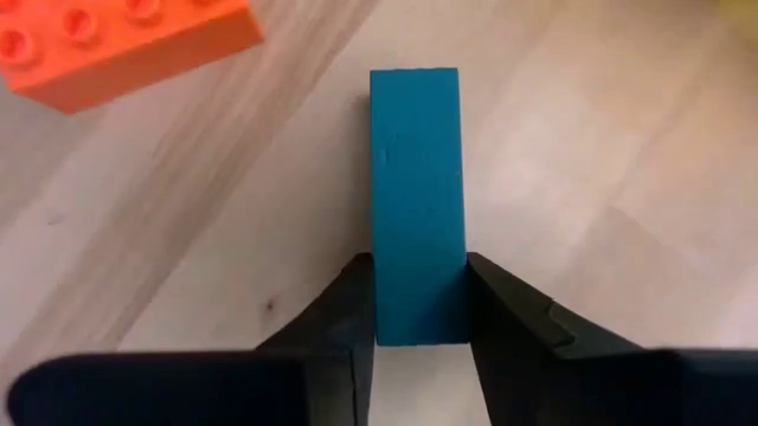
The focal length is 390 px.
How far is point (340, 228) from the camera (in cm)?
11.8
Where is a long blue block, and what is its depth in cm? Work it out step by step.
Position in the image: (417, 163)
Edges: (413, 70), (423, 344)
Span in the image = sqrt((423 - 413)^2 + (344 - 70)^2) = 274 px
True span ≈ 7.0 cm
Distance = focal length * true span / span in the image = 390 * 7.0 / 274 = 10.0 cm
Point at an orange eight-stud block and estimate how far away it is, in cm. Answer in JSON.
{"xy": [88, 49], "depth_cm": 10.1}
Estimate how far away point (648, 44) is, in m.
0.122
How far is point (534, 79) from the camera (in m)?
0.121
